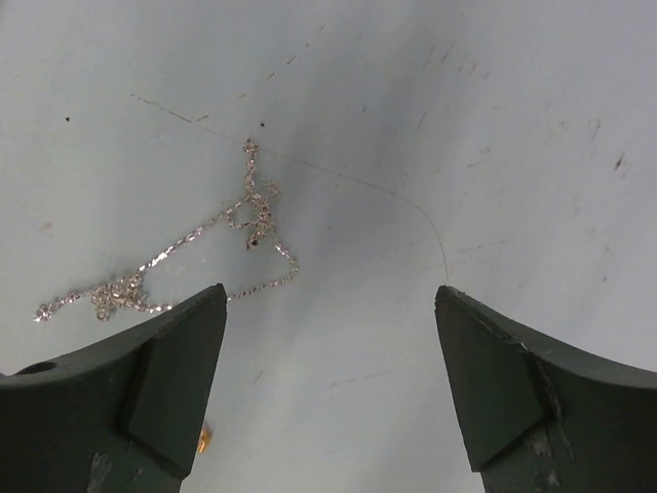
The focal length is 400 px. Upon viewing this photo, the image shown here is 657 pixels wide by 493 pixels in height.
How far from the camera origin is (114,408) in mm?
75

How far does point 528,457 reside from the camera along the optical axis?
8.0 cm

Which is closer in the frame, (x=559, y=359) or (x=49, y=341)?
(x=559, y=359)

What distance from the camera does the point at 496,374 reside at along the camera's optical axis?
3.74 inches

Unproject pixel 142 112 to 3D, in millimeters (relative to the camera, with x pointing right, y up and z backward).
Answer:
(-82, 59, -171)

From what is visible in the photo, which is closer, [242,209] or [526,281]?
[242,209]

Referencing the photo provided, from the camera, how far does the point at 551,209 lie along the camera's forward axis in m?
0.20

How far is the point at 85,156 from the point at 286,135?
0.09 m

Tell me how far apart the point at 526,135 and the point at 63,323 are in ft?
0.78

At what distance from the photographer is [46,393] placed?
0.188 feet

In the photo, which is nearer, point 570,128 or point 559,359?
point 559,359

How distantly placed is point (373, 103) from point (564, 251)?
0.408 ft

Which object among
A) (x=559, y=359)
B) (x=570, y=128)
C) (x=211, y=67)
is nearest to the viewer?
(x=559, y=359)

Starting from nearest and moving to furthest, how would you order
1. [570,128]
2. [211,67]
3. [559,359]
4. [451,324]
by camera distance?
[559,359], [451,324], [211,67], [570,128]

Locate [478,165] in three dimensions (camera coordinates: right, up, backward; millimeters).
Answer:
(70, 40, -193)

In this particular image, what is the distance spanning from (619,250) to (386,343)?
133 millimetres

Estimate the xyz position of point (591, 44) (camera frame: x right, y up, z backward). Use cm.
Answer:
(12.3, 9.7, -18.8)

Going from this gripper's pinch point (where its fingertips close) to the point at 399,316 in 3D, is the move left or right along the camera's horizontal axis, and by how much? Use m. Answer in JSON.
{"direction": "right", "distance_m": 0.035}

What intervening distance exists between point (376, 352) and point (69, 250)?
152 millimetres

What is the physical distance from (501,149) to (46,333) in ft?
0.76

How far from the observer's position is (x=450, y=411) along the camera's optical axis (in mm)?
218

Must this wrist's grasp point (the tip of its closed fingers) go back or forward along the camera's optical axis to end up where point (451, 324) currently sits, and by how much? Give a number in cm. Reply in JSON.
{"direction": "back", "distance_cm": 1.9}

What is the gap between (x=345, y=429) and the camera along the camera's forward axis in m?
0.21

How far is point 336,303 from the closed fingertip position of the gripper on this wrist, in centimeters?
5.0

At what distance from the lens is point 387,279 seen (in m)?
0.20

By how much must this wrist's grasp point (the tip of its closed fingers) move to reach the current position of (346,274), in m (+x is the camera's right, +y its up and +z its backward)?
(0.008, 0.004, -0.046)

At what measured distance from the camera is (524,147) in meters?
0.19
